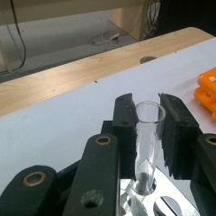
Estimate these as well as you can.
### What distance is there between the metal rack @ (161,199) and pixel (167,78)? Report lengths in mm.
255 millimetres

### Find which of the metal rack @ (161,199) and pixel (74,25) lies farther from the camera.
Pixel (74,25)

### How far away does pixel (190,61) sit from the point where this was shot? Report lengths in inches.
15.3 inches

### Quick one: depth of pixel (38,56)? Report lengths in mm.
1638 millimetres

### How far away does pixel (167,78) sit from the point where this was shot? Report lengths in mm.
346 millimetres

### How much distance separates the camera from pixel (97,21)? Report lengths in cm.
216.7 centimetres

